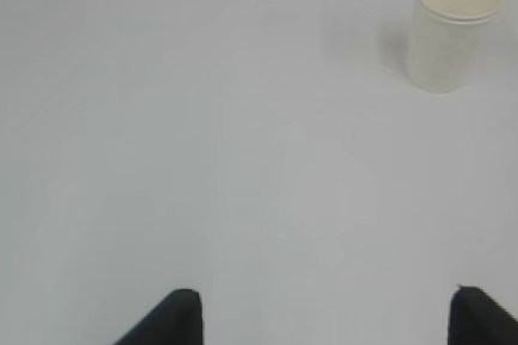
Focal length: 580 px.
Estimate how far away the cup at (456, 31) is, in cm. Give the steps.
Physical size ≈ 5.9 cm
Edge pixels: (414, 11), (481, 43)
Size in the image = √((481 - 414)² + (43 - 11)²) = 74 px
Depth = focal length · physical size / size in the image = 580 · 5.9 / 74 = 46.2 cm
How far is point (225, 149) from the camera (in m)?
0.44
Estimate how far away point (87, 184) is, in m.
0.41
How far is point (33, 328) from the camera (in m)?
0.34
